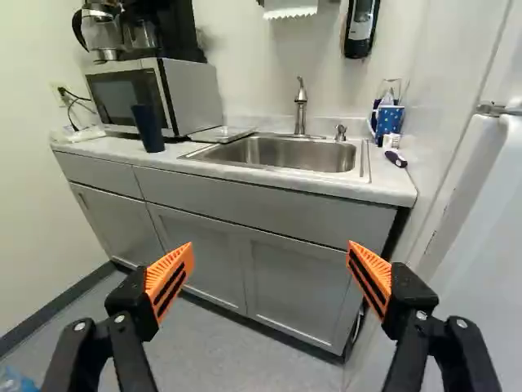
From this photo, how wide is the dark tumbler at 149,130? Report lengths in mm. It measures about 70 mm.
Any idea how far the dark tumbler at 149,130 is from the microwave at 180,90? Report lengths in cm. That's roughly 26.8 cm.
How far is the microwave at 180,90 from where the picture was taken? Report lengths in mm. Depth: 824 mm.
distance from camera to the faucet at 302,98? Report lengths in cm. Close to 85.7 cm.
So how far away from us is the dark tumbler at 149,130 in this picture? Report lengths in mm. Estimated at 685 mm.
